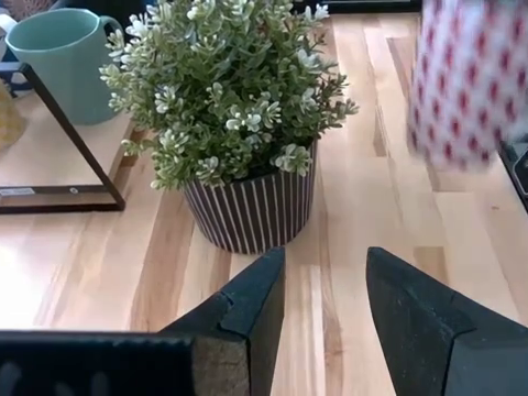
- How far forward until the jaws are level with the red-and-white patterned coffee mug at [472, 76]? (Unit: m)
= 0.139
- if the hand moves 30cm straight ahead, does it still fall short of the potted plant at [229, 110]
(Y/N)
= N
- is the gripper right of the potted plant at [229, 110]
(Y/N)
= Y
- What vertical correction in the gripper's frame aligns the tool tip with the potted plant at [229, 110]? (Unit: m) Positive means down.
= -0.033
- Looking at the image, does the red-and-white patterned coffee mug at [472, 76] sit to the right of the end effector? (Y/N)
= Y
